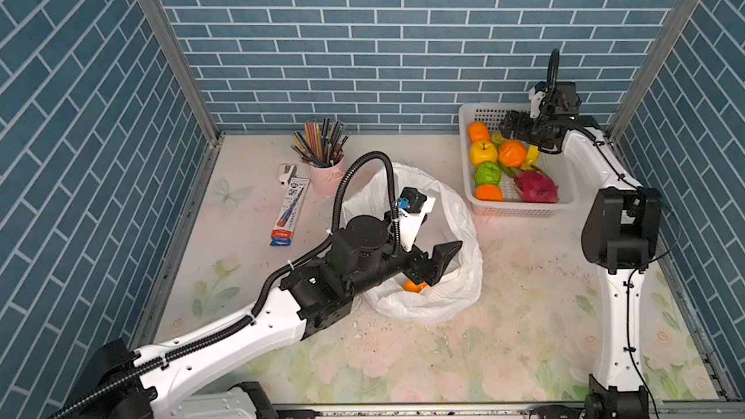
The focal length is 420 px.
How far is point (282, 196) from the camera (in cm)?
107.9
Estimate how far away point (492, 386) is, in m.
0.81
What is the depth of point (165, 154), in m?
1.03
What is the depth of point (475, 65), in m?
1.10
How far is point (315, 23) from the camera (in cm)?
100.3
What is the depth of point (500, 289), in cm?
93.2
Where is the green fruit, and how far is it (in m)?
(488, 172), 1.061 m
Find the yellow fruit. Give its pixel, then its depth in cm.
(484, 151), 110.3 cm
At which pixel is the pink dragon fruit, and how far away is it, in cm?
(533, 186), 102.2 cm
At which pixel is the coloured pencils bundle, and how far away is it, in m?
(313, 142), 1.030 m
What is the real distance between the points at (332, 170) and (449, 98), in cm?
40.0
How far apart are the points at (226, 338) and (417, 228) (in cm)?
28.8
